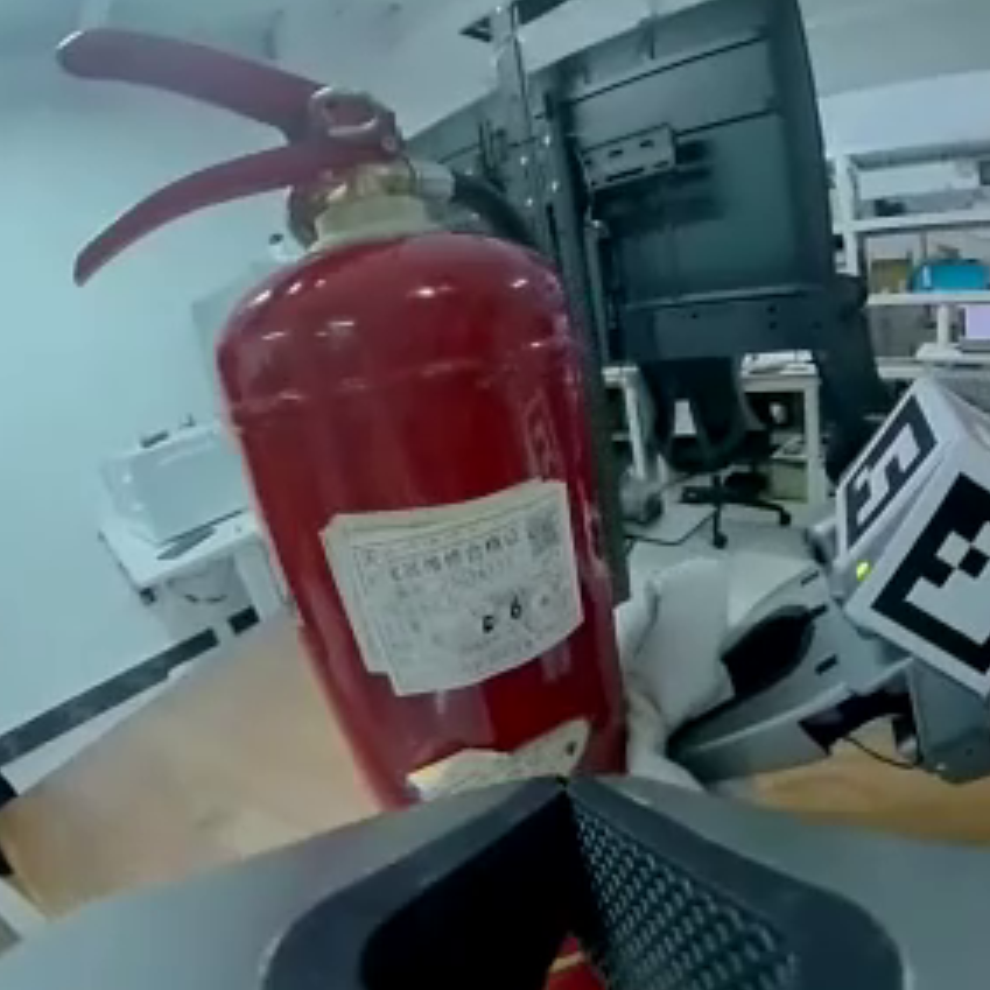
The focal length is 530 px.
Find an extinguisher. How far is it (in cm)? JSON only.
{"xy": [421, 515], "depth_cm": 14.0}
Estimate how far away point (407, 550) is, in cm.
14.1
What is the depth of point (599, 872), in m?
0.086
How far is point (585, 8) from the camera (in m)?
2.264
